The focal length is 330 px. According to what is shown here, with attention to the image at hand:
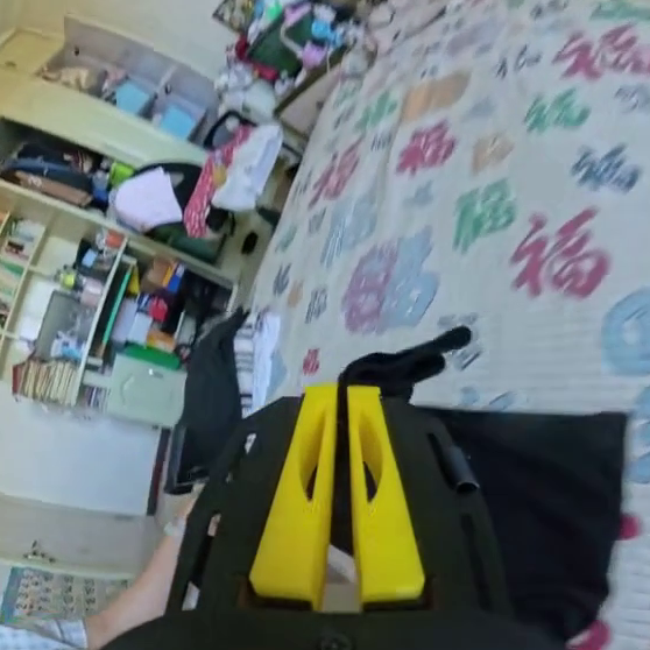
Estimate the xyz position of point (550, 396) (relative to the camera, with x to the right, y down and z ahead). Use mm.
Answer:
(203, 55, 247)

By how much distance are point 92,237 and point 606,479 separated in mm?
2634

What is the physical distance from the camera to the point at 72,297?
6.318 feet

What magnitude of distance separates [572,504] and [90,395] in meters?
2.435

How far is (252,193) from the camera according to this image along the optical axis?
1239 mm

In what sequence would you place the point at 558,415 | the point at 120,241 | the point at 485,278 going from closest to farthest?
the point at 558,415 → the point at 485,278 → the point at 120,241

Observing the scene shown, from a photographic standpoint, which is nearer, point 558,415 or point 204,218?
point 558,415

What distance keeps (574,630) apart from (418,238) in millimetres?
490

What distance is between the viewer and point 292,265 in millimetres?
739

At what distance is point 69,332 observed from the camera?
1850mm

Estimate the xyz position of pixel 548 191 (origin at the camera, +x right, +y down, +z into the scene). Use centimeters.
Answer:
(25.2, -16.9, 32.1)

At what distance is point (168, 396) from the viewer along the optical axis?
6.748ft

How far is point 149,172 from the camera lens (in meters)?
1.509

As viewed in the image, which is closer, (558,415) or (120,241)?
(558,415)

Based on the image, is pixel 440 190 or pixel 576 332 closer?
pixel 576 332

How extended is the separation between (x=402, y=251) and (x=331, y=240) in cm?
20.4

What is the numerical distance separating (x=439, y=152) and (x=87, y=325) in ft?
7.008

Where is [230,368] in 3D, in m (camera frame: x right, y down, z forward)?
(-0.189, 0.082, 0.634)

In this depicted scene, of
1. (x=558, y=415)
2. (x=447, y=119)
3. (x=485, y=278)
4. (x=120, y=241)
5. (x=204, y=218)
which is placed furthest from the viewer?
(x=120, y=241)

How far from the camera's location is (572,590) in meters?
0.153

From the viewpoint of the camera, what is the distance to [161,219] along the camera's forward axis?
4.791 feet

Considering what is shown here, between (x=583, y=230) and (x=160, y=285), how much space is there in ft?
7.356

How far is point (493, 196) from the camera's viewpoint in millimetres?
383
